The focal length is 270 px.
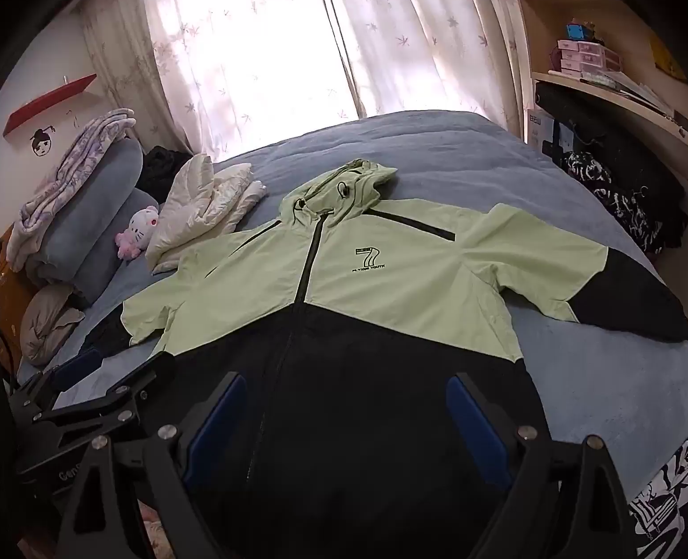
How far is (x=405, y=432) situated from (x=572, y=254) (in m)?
0.37

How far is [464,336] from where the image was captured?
0.27 metres

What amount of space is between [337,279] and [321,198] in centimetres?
25.9

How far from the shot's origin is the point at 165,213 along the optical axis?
59.7 centimetres

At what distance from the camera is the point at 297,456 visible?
0.677 feet

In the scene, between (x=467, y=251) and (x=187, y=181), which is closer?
(x=467, y=251)

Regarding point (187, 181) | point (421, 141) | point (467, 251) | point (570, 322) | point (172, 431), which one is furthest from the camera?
point (421, 141)

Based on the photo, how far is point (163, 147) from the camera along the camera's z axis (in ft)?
4.04

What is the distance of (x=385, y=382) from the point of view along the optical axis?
0.836 ft

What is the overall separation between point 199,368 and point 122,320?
351 mm

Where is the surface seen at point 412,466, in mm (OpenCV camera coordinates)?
(57, 153, 181)

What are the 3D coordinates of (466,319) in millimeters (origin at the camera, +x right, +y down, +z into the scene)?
(142, 45, 290)

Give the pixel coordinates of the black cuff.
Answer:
(634, 300)

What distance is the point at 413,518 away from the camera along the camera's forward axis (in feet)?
0.47

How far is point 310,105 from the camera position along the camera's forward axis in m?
1.17

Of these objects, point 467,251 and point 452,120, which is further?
point 452,120

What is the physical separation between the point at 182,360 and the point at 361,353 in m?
0.27

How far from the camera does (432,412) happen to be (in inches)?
8.53
